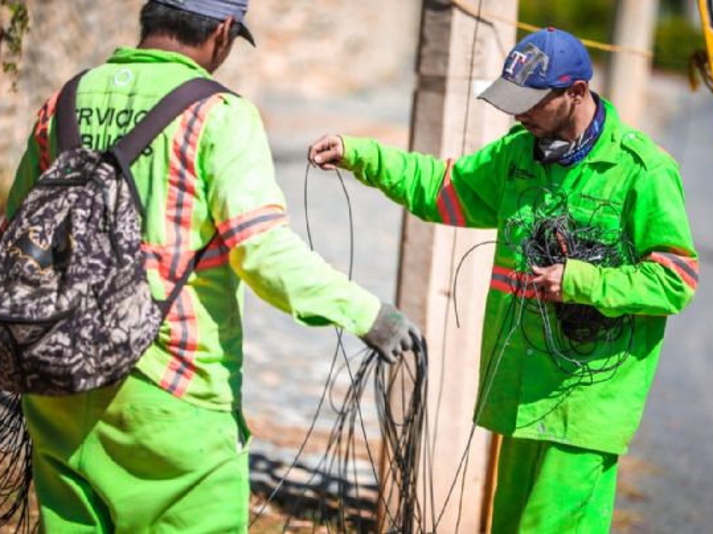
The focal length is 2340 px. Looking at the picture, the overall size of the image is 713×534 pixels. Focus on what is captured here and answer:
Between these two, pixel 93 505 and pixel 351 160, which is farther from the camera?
pixel 351 160

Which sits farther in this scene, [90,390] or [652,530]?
[652,530]

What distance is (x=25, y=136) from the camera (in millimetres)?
18691

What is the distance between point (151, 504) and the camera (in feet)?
18.7

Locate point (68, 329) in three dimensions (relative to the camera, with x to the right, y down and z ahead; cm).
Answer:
(-64, 14, 522)

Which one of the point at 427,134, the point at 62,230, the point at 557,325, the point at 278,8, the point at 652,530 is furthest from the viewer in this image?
the point at 278,8

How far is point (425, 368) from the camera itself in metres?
6.34

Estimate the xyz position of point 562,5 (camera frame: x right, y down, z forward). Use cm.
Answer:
(644, -816, 7297)

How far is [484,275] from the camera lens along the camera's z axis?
8.86 m

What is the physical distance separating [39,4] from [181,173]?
13.0m

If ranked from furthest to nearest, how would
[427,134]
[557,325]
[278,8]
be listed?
[278,8] > [427,134] > [557,325]

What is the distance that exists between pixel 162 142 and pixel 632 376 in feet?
5.97

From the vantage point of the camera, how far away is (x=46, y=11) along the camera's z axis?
60.8 ft

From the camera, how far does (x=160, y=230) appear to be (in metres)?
5.49

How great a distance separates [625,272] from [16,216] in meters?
1.76

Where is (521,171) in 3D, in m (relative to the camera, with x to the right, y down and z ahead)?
(0.48, -0.28, 6.76)

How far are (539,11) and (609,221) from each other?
63061mm

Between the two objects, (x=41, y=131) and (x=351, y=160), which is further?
(x=351, y=160)

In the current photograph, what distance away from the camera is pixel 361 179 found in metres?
7.24

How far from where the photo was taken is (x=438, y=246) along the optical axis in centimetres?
873

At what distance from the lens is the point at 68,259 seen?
5.26 metres

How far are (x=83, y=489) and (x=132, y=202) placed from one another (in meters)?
0.84

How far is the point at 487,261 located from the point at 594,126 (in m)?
2.38
